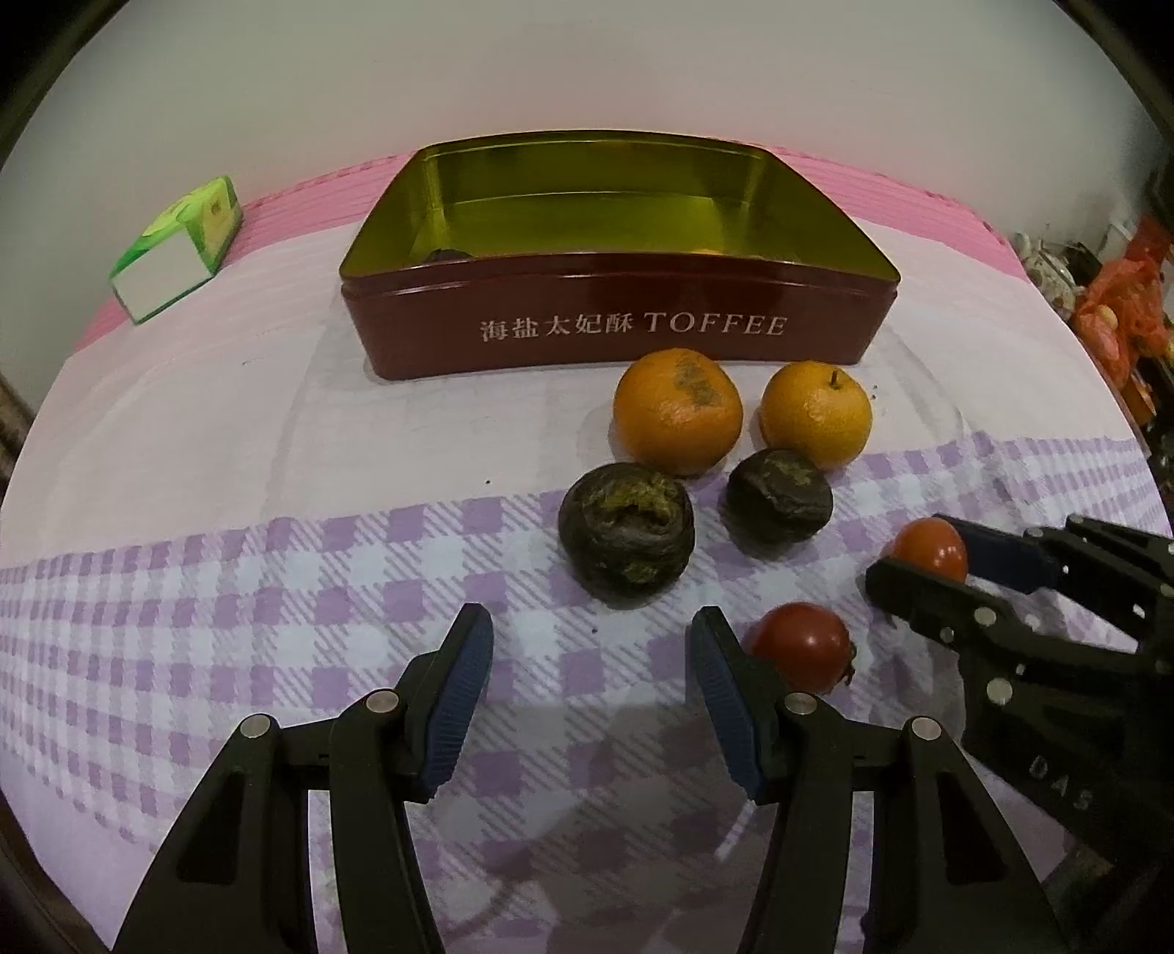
To make the dark wrinkled fruit @ [625, 518] bump the red tomato @ [805, 641] by a sideways shove, should the shove go rightward or leftward, as the camera sees it?

Rightward.

Poking the red tomato @ [805, 641] so it drifts toward the dark wrinkled fruit @ [625, 518]: right or left side, as the camera sees it?

Right.

